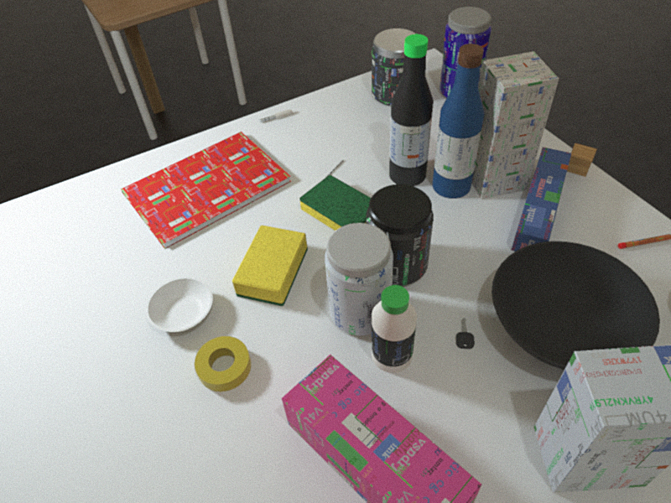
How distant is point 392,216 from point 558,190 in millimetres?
283

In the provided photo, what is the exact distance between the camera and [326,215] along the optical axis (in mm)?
812

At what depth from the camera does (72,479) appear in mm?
605

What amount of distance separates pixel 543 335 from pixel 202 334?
42.9cm

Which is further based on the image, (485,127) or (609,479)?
(485,127)

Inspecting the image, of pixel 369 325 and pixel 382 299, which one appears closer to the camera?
pixel 382 299

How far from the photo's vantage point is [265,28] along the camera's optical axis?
263.4cm

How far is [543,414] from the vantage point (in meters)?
0.58

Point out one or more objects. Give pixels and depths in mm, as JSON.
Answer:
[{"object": "jar", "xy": [356, 275], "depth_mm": 610}, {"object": "book", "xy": [204, 188], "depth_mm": 883}, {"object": "bottle", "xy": [460, 127], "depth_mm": 756}]

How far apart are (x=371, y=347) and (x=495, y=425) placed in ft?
0.56

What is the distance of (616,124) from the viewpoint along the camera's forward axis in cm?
203.5

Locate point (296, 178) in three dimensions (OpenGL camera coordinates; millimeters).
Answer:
(-63, 119, -905)

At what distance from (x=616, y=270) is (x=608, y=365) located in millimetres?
256

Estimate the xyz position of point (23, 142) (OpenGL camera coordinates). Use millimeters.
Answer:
(-1200, 418, -2141)

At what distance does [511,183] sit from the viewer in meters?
0.84

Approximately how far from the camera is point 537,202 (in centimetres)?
78.7

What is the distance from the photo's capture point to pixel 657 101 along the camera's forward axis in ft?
6.93

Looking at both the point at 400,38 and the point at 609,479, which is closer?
the point at 609,479
